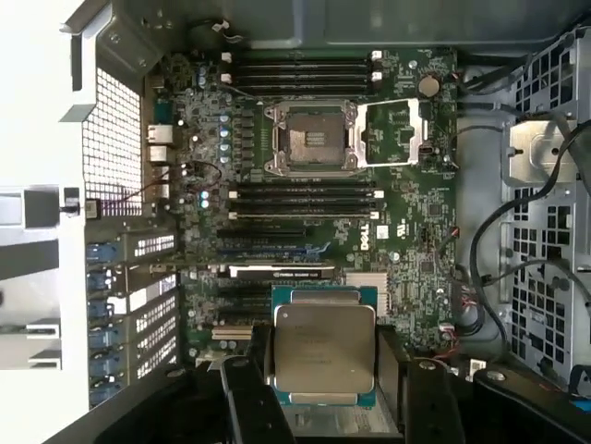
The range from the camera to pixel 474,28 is 34 centimeters.
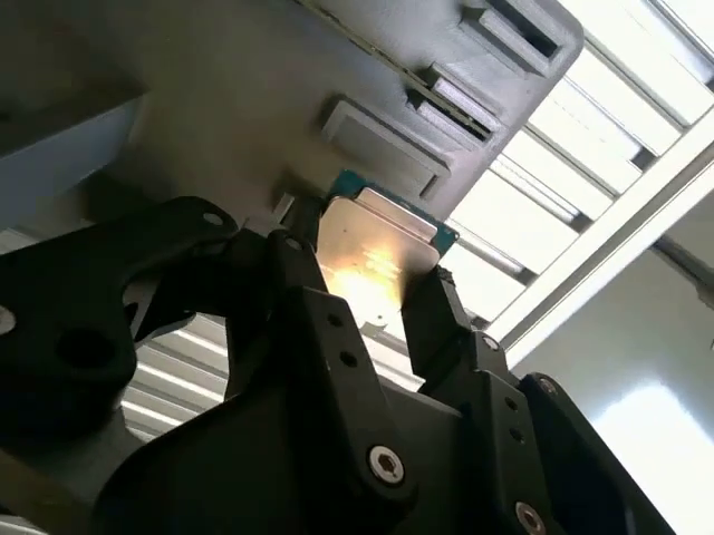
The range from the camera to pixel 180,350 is 27 centimeters.
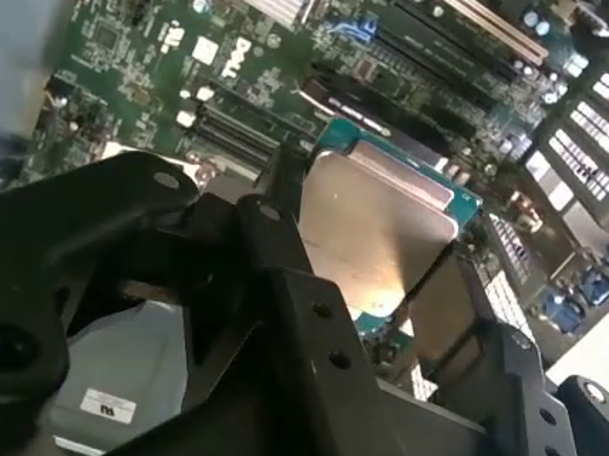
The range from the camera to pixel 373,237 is 14 centimeters.
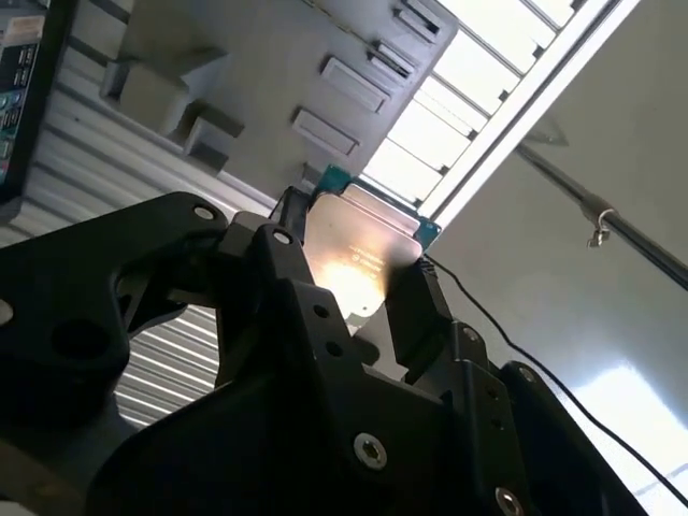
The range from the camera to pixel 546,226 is 131 centimeters.
